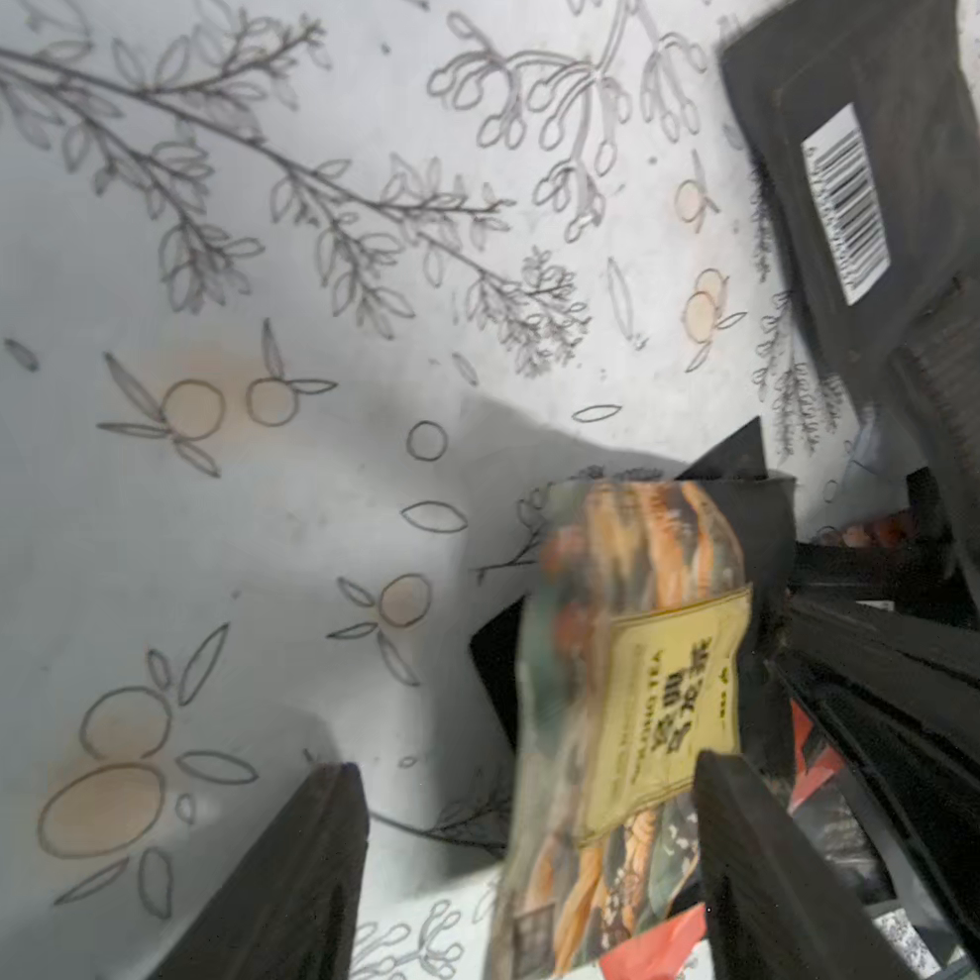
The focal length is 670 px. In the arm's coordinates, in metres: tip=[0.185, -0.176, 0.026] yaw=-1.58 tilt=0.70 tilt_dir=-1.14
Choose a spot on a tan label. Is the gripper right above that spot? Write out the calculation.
Tan label: at (669, 715)
Going straight down, the gripper lands at: (454, 723)
Gap right in the image ~ 0.035 m
Gap up in the image ~ -0.005 m
Image right, in the arm's axes = (cos(yaw), sin(yaw)) = (cos(-1.58), sin(-1.58)) = (-0.009, -1.000)
Image up, in the arm's axes = (-sin(yaw), cos(yaw)) = (1.000, -0.009)
Move = gap right * image right + gap up * image up = 0.035 * (-0.009, -1.000) + (-0.005) * (1.000, -0.009) = (-0.005, -0.035) m
New position = tip + move = (0.185, -0.176) + (-0.005, -0.035) = (0.180, -0.211) m
Length of the move = sqrt((-0.005)**2 + (-0.035)**2) = 0.035 m
Lined up (within 0.02 m)? 0.035 >= 0.02, so no
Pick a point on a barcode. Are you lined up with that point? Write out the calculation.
Barcode: at (834, 146)
Going straight down, the gripper lands at: (454, 723)
Gap right in the image ~ 0.087 m
Gap up in the image ~ 0.091 m
Image right, in the arm's axes = (cos(yaw), sin(yaw)) = (cos(-1.58), sin(-1.58)) = (-0.009, -1.000)
Image up, in the arm's axes = (-sin(yaw), cos(yaw)) = (1.000, -0.009)
Move = gap right * image right + gap up * image up = 0.087 * (-0.009, -1.000) + 0.091 * (1.000, -0.009) = (0.090, -0.088) m
New position = tip + move = (0.185, -0.176) + (0.090, -0.088) = (0.275, -0.264) m
Length of the move = sqrt(0.090**2 + (-0.088)**2) = 0.126 m
Lined up (within 0.02 m)? 0.126 >= 0.02, so no
